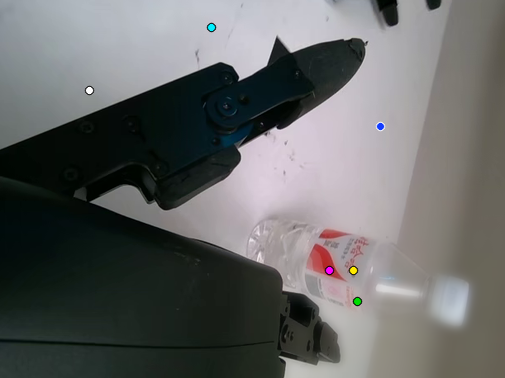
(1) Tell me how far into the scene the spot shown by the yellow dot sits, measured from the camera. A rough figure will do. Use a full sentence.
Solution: The depth of the spot shown by the yellow dot is 23 centimeters.
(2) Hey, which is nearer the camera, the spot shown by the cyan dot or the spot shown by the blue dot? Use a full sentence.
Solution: Comparing how far the spot shown by the cyan dot and the spot shown by the blue dot are from the camera, the nearer is the spot shown by the cyan dot.
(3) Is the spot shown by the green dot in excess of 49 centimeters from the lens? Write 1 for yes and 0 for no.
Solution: 0
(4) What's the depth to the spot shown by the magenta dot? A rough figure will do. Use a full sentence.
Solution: The spot shown by the magenta dot sits 24 centimeters from the camera.
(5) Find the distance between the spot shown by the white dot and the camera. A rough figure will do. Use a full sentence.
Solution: From the lens, the spot shown by the white dot is about 18 centimeters away.
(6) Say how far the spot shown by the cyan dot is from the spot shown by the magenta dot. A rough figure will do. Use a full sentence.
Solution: The Euclidean distance from the spot shown by the cyan dot to the spot shown by the magenta dot measures 20 centimeters.
